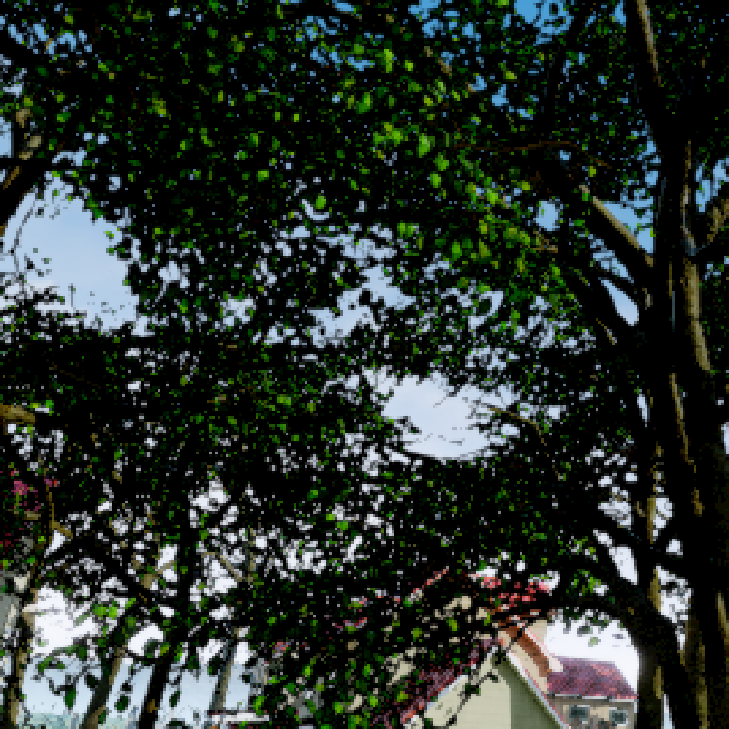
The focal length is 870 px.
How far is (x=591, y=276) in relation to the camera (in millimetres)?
11536

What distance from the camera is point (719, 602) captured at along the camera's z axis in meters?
9.42

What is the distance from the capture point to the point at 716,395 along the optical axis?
10.8 m

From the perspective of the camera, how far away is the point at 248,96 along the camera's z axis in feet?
27.0

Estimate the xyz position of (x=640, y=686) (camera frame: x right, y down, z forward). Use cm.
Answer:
(637, 720, 1926)

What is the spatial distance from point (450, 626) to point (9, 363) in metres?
9.80

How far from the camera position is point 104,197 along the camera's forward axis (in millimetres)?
17870

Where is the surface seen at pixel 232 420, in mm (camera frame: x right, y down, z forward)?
(-1961, 850, 15280)

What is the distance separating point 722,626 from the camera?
31.1 ft

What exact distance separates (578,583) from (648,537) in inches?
226

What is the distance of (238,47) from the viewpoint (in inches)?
344

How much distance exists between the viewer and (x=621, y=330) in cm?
1173

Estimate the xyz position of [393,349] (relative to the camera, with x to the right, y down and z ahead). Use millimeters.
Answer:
(963, -453, 22217)

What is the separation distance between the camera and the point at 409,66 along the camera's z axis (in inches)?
273
